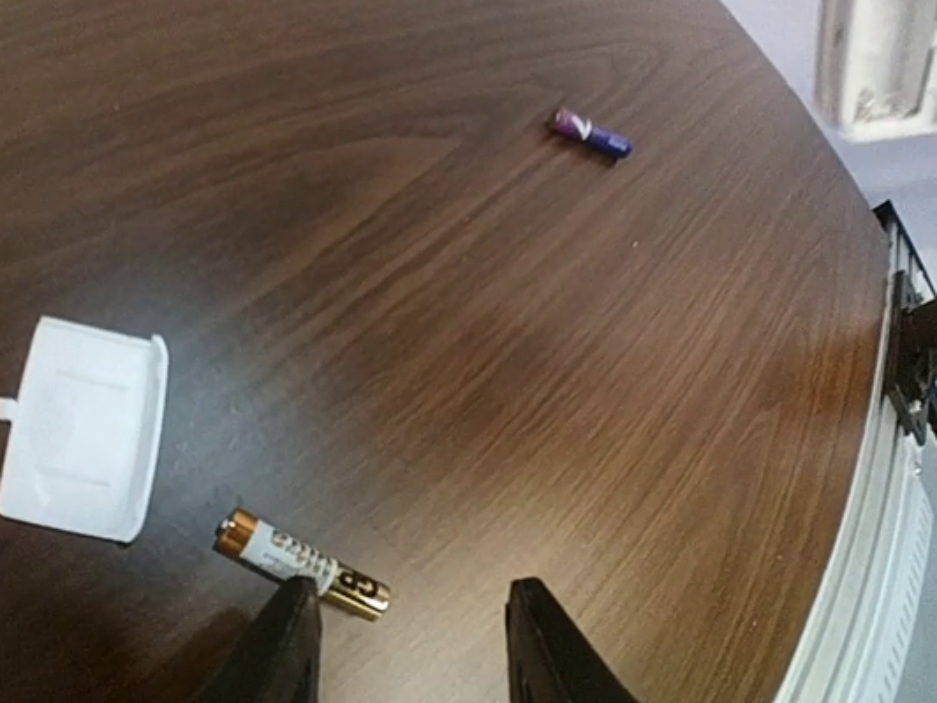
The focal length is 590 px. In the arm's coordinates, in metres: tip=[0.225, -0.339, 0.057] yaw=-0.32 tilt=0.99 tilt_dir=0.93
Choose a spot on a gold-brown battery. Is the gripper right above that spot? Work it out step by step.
Gold-brown battery: at (249, 540)
Spot straight below the gripper: (340, 599)
Error right in the image ≈ -0.022 m
Error up in the image ≈ 0.012 m
Image right, in the arm's axes = (cos(yaw), sin(yaw)) = (cos(-0.32), sin(-0.32)) = (0.949, -0.315)
Image up, in the arm's axes = (-sin(yaw), cos(yaw)) = (0.315, 0.949)
Move = error right · image right + error up · image up = -0.022 · (0.949, -0.315) + 0.012 · (0.315, 0.949) = (-0.017, 0.018) m
Goal = tip + move = (0.225, -0.339) + (-0.017, 0.018) = (0.208, -0.321) m
Distance to move = √((-0.017)² + 0.018²) = 0.025 m
Lined up (within 0.02 m)? 0.025 ≥ 0.02, so no
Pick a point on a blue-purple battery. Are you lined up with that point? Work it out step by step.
Blue-purple battery: at (566, 122)
Spot straight below the gripper: (340, 599)
Error right in the image ≈ 0.091 m
Error up in the image ≈ 0.185 m
Image right, in the arm's axes = (cos(yaw), sin(yaw)) = (cos(-0.32), sin(-0.32)) = (0.949, -0.315)
Image up, in the arm's axes = (-sin(yaw), cos(yaw)) = (0.315, 0.949)
Move = error right · image right + error up · image up = 0.091 · (0.949, -0.315) + 0.185 · (0.315, 0.949) = (0.145, 0.147) m
Goal = tip + move = (0.225, -0.339) + (0.145, 0.147) = (0.370, -0.192) m
Distance to move = √(0.145² + 0.147²) = 0.206 m
Lined up (within 0.02 m)? 0.206 ≥ 0.02, so no
